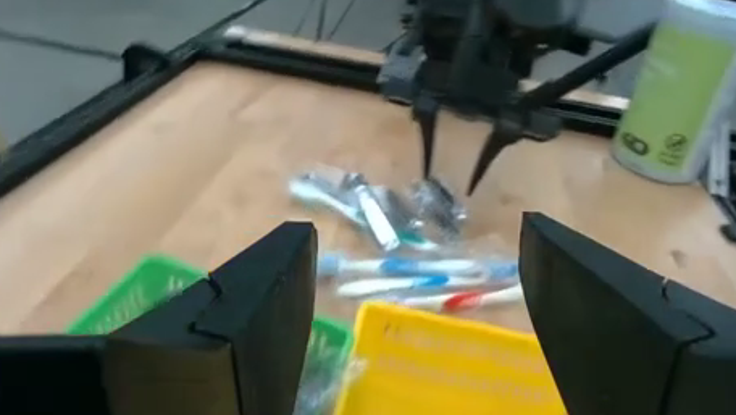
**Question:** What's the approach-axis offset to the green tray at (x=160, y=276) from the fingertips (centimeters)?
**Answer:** Something like 20.2 cm.

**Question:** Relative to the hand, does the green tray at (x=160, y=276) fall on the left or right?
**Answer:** Easy: left.

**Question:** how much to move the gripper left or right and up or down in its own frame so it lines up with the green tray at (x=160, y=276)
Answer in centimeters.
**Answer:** You'd move 15.1 cm left and 15.2 cm down.

